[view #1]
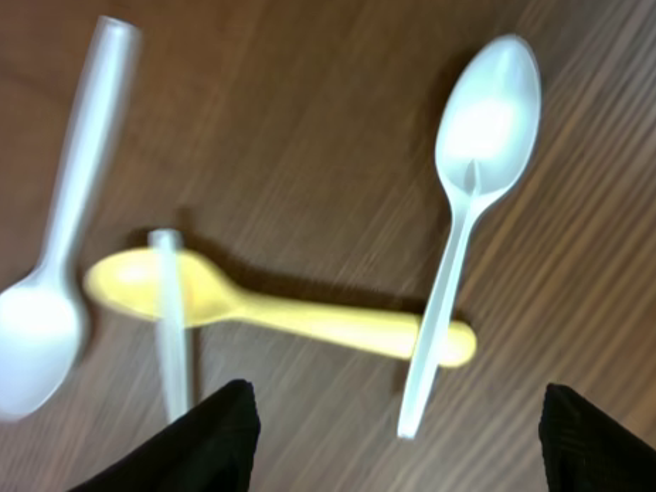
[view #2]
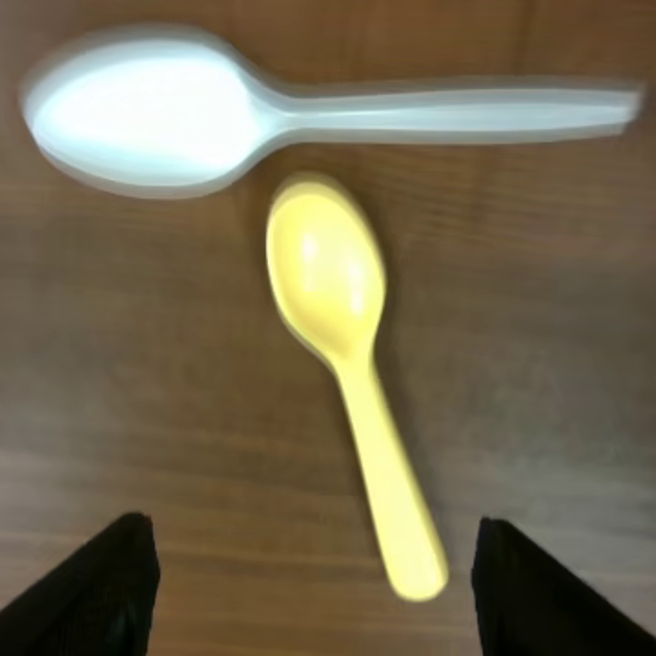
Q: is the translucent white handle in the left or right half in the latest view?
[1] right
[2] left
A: [1] right
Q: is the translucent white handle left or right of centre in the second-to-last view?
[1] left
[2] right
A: [1] left
